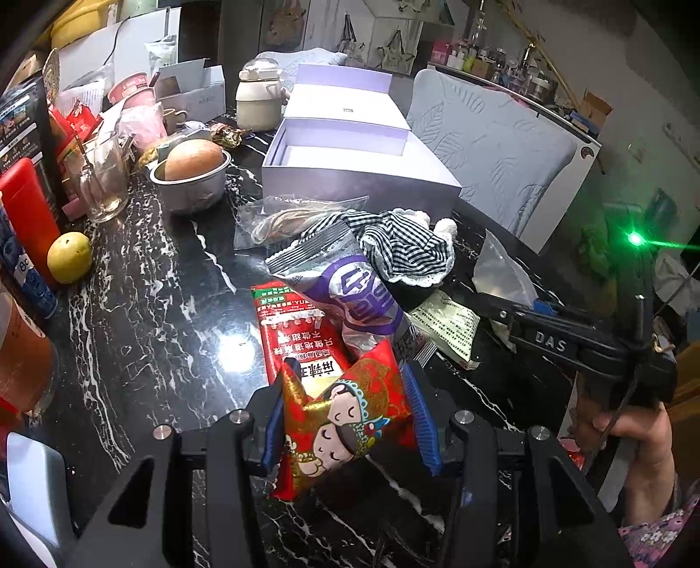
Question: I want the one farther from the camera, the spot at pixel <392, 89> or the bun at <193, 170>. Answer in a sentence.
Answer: The spot at pixel <392, 89> is more distant.

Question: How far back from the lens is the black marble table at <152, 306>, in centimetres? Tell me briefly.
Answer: Maybe 18.3 centimetres.

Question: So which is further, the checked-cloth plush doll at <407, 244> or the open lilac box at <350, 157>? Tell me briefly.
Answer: The open lilac box, by depth.

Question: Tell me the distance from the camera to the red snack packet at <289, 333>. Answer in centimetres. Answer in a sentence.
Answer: I'd say 17.8 centimetres.

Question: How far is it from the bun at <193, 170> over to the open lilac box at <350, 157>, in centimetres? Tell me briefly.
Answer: Roughly 26.3 centimetres in a straight line.

